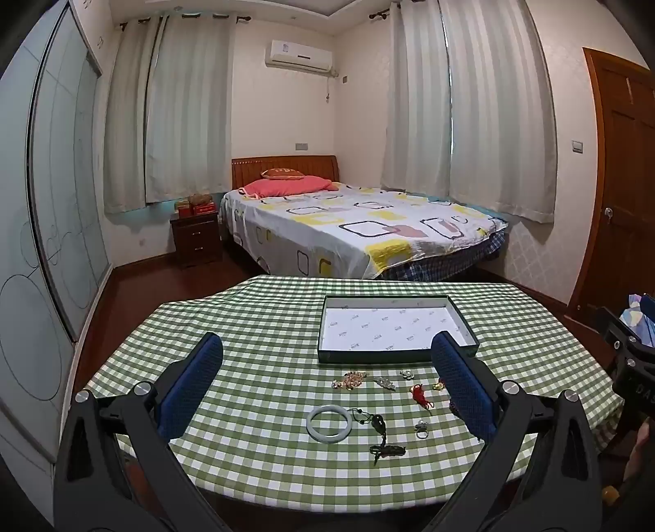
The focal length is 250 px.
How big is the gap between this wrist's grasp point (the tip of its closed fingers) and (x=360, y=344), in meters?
0.409

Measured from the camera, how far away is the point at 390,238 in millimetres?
974

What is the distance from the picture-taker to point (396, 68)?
1864 mm

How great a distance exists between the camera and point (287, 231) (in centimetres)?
127.9

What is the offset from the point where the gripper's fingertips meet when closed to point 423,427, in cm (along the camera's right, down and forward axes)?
(14.7, 21.6, 18.0)

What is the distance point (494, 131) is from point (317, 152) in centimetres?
216.9

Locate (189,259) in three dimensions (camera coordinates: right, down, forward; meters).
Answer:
(-1.300, -0.043, 2.119)

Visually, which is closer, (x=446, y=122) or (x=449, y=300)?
(x=449, y=300)

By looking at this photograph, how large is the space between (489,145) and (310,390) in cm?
197.2

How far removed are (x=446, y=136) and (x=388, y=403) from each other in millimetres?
2117

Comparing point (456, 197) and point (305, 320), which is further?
point (456, 197)

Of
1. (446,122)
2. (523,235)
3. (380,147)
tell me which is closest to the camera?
(523,235)

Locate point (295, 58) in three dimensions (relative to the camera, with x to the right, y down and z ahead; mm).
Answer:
(-382, -2414, 2220)

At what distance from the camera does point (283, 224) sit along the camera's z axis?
1.322m

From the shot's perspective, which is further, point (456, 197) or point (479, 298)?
point (456, 197)

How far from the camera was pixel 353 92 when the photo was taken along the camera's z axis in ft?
8.424

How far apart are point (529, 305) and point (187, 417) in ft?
2.855

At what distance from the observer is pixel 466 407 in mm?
75

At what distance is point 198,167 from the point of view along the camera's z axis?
7.033ft

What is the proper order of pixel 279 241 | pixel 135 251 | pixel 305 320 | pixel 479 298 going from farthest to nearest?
pixel 135 251 → pixel 279 241 → pixel 479 298 → pixel 305 320

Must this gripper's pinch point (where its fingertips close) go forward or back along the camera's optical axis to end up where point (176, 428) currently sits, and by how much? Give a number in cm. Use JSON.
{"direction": "back", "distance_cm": 6.6}

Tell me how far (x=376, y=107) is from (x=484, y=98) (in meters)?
1.313

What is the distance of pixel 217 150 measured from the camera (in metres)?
2.185

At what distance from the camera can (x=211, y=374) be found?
0.098m

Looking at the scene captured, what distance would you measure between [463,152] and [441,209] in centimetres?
58.3

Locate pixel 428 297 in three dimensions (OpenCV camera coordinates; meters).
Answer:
(0.265, 0.087, 0.627)

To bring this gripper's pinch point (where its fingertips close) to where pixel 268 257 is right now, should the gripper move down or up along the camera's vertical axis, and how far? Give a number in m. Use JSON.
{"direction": "up", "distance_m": 0.076}
